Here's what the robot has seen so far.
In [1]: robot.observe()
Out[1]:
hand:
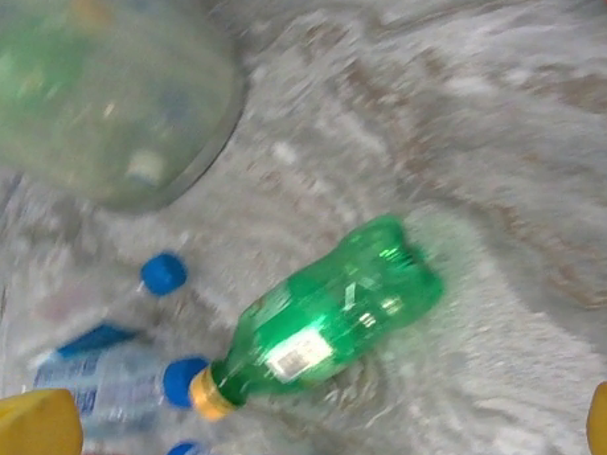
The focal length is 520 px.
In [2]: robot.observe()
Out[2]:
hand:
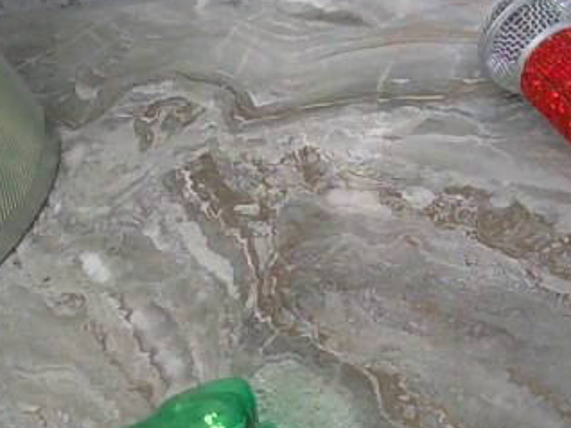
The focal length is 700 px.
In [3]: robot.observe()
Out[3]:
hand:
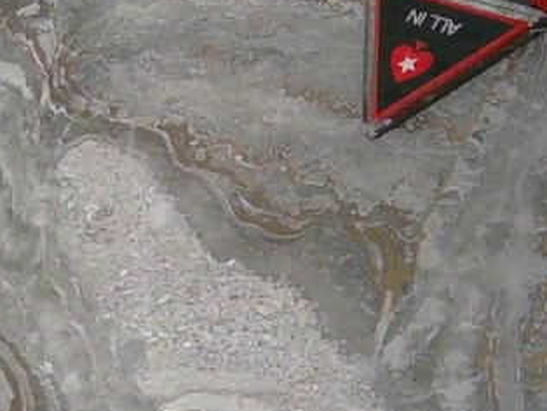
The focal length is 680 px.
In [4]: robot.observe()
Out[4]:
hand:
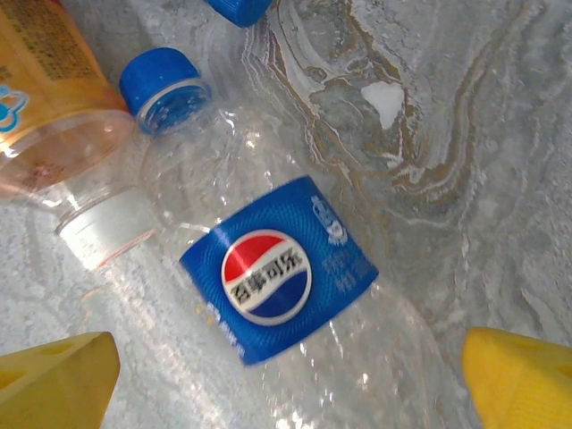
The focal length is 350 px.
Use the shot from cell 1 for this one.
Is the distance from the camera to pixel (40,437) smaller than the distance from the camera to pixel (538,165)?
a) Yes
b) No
a
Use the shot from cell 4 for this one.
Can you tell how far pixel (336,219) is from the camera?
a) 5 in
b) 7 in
a
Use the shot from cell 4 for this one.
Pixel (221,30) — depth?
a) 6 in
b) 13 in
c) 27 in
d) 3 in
a
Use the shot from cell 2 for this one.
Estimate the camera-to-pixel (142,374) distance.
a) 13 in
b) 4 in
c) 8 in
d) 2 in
a
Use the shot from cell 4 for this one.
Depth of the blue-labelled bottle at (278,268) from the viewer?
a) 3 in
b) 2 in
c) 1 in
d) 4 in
d
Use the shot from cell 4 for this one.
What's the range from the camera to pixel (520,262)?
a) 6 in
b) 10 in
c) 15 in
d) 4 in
a
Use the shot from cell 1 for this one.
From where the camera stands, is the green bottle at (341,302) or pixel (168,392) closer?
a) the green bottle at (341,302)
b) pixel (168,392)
a
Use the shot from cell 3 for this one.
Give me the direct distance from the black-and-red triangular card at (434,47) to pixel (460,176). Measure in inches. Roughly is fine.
2 in
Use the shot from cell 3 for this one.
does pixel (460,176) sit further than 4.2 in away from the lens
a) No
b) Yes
b
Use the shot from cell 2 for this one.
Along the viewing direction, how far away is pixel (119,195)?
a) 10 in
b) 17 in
b
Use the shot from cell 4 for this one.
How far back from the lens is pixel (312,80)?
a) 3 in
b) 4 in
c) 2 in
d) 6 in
d
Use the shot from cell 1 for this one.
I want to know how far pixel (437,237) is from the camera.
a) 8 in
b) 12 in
b
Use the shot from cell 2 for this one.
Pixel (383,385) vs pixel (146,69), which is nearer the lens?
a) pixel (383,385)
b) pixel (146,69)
a
